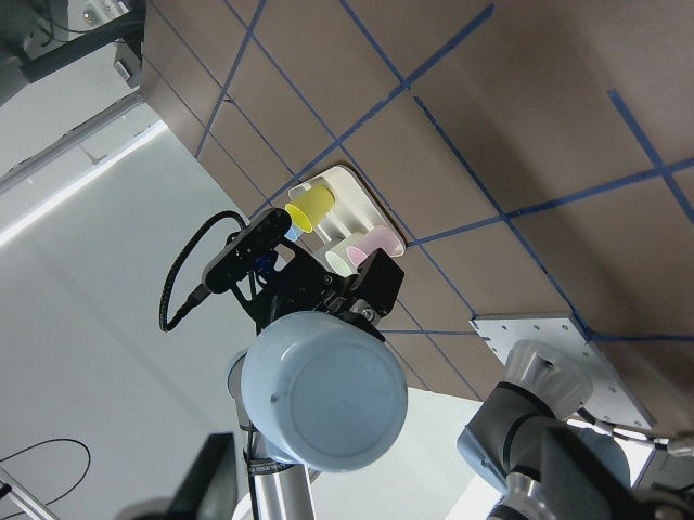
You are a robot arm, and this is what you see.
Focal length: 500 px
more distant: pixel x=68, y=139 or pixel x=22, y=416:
Pixel x=22, y=416
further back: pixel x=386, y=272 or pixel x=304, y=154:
Pixel x=304, y=154
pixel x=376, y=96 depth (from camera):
75.2 cm
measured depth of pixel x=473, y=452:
80.3 cm
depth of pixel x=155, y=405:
240.0 cm
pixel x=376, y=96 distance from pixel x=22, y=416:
228.1 cm
